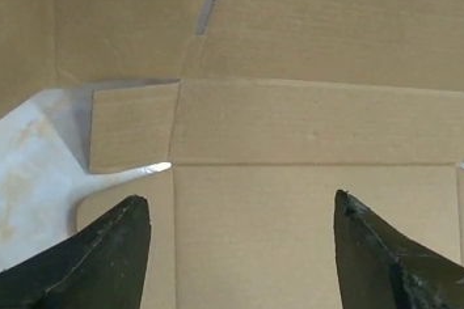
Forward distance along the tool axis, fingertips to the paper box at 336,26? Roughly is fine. 3 in
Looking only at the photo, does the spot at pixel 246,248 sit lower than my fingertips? yes
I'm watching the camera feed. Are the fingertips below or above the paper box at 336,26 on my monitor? below
